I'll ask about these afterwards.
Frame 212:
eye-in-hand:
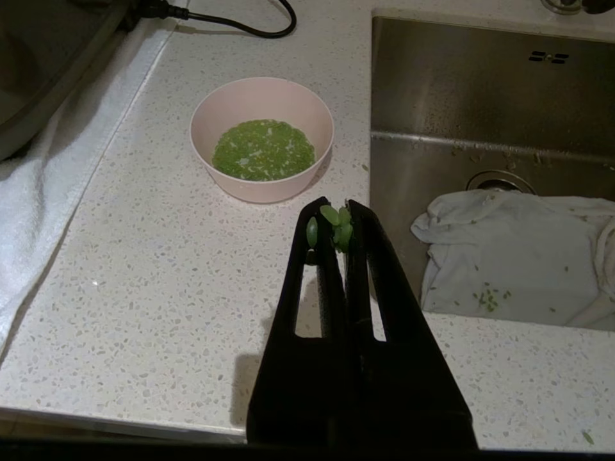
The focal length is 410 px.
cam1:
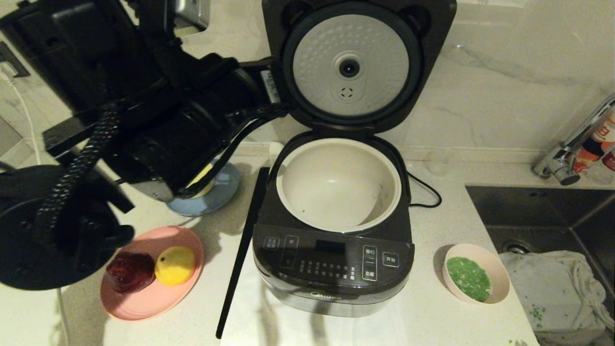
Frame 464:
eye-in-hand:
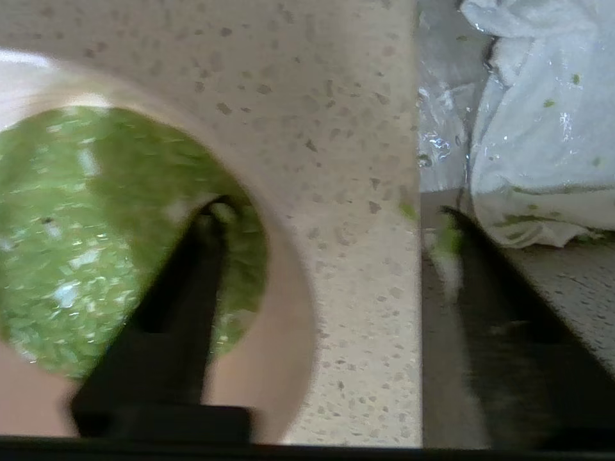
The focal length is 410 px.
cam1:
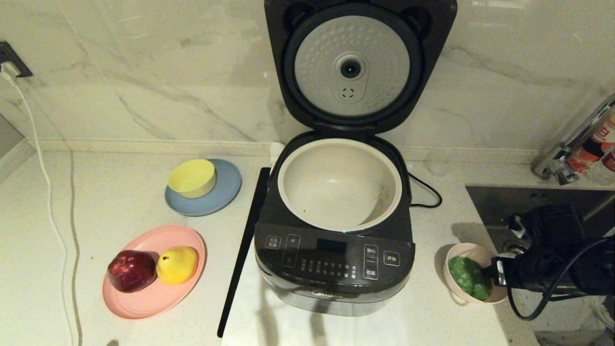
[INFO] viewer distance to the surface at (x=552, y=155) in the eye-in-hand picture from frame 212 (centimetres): 68.3
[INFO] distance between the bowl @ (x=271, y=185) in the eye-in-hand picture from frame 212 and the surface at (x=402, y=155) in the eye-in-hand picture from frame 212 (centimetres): 40.9
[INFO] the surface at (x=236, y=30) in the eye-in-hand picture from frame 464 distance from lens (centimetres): 11.5
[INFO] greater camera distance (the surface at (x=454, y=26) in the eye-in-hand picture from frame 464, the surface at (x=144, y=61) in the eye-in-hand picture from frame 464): surface at (x=454, y=26) in the eye-in-hand picture from frame 464
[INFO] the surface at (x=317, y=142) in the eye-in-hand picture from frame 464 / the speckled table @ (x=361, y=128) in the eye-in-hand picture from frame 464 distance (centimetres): 1.4
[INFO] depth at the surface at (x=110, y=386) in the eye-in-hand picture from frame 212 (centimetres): 28.4
